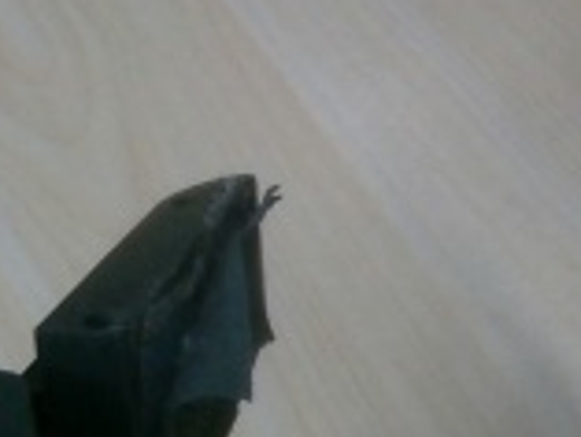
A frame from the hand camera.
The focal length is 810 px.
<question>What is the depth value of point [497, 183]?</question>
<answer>The depth is 172 mm.</answer>
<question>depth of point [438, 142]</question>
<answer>Maybe 180 mm.</answer>
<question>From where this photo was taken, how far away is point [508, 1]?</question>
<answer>Estimated at 195 mm.</answer>
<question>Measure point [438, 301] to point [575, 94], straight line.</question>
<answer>I'd say 60 mm.</answer>
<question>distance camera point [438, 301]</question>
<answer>Roughly 163 mm.</answer>
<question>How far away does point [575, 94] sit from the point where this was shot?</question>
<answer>178 mm.</answer>
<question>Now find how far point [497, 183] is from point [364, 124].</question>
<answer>I get 35 mm.</answer>
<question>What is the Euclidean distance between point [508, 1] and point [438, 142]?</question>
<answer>45 mm or so.</answer>
